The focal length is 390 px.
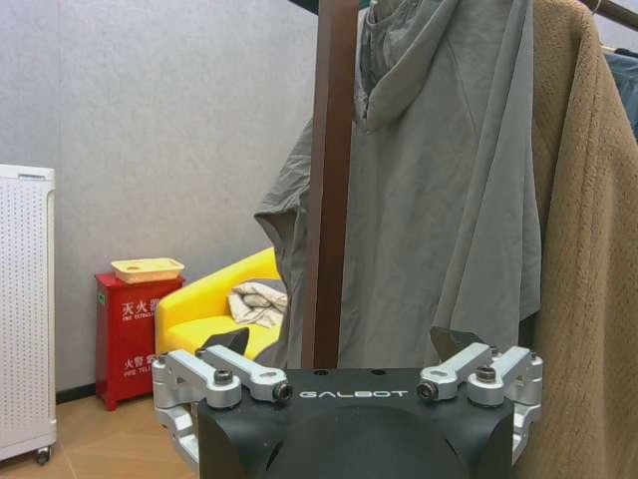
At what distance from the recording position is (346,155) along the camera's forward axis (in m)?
0.47

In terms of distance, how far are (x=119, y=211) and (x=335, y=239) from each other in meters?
1.70

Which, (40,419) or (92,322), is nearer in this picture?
(40,419)

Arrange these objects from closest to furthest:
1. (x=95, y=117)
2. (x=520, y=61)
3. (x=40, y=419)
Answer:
(x=520, y=61) → (x=40, y=419) → (x=95, y=117)

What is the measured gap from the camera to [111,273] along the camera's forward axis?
182.1cm

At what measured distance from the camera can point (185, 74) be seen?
2002 mm

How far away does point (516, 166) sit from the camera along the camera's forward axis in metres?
0.32

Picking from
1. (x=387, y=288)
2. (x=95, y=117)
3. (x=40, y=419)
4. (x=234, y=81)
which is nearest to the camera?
(x=387, y=288)

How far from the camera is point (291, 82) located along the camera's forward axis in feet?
8.13

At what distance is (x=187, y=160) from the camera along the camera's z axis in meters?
2.07

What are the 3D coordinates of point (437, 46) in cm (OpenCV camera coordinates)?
(11.6, -19.9, 39.2)

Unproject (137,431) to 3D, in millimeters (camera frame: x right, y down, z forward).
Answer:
(-761, 772, 1602)

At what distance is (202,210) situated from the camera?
84.93 inches

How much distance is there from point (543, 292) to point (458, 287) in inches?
3.28

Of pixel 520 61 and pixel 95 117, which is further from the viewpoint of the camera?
pixel 95 117

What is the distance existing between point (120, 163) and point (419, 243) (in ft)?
5.97

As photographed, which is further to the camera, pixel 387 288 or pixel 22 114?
pixel 22 114

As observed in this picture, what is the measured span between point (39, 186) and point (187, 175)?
2.724ft

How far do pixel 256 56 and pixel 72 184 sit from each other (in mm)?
1236

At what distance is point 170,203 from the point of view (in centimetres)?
202.7

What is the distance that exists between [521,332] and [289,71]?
242.8cm

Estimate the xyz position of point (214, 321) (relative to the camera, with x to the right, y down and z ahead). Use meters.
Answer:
(-0.483, 0.350, 1.771)

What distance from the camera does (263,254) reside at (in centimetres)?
204.7
